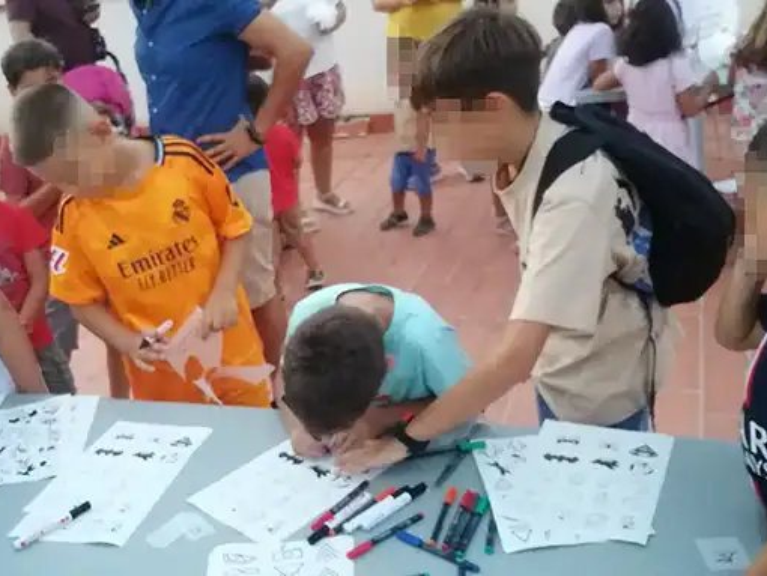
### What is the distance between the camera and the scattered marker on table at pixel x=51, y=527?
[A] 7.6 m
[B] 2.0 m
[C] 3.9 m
[B]

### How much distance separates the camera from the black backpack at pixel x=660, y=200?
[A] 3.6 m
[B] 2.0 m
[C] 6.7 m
[B]

